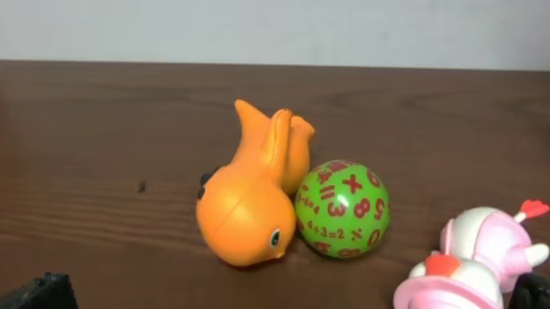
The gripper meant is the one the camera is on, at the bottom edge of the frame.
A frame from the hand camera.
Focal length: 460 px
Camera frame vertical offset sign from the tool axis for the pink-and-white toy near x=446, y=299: Down.
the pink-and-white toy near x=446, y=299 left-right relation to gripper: Right.
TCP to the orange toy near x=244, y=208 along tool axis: 173 mm.
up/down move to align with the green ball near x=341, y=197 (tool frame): Down by 93 mm.
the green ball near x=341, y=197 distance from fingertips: 204 mm.
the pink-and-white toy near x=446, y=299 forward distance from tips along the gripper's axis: 110 mm.
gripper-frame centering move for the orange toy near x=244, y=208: Left by 25 mm and down by 99 mm.
